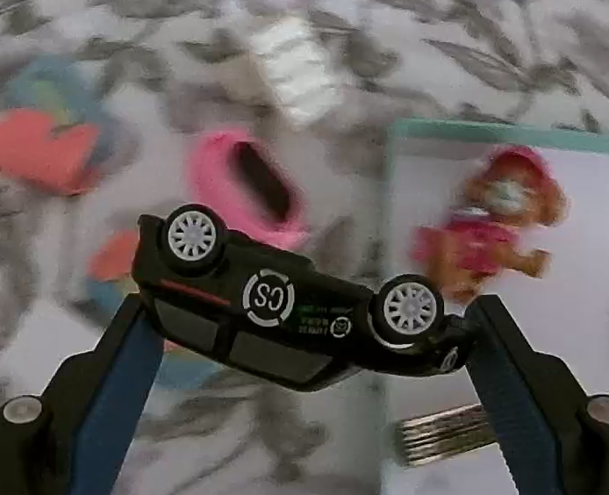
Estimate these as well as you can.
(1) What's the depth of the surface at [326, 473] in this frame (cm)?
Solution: 21.6 centimetres.
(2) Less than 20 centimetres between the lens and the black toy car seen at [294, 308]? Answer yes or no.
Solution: Yes.
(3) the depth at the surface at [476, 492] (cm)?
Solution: 21.3 centimetres.
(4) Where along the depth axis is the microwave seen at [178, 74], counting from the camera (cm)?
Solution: Not in view.
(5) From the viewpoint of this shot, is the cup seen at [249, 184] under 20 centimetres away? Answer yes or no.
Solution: Cup not visible.
